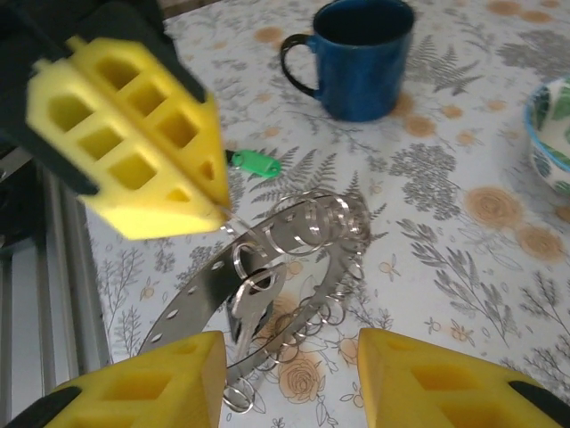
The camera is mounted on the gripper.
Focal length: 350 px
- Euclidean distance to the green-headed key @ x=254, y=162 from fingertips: 25 cm
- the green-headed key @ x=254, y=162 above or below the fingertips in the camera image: above
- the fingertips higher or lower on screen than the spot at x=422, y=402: higher
